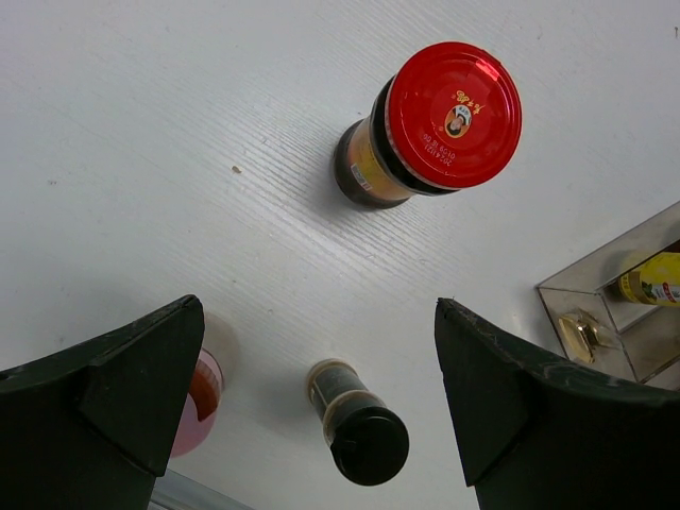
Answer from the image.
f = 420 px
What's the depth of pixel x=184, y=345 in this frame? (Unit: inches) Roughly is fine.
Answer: 5 in
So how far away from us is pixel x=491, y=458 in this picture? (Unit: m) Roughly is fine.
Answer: 0.09 m
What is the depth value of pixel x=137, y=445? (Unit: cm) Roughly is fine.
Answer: 10 cm
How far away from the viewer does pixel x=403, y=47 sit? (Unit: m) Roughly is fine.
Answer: 0.32 m
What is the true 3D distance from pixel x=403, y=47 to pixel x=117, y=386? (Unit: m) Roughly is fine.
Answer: 0.31 m
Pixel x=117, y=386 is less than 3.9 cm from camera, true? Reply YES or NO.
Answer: NO
